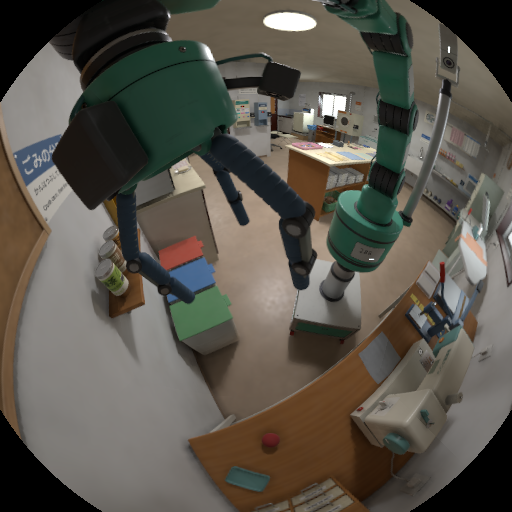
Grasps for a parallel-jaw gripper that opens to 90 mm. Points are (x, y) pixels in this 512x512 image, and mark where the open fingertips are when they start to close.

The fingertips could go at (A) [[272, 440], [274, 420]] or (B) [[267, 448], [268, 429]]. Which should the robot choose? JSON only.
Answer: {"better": "B", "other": "finger_hits_object"}

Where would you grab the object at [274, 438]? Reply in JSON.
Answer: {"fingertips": [[259, 440], [282, 437]]}

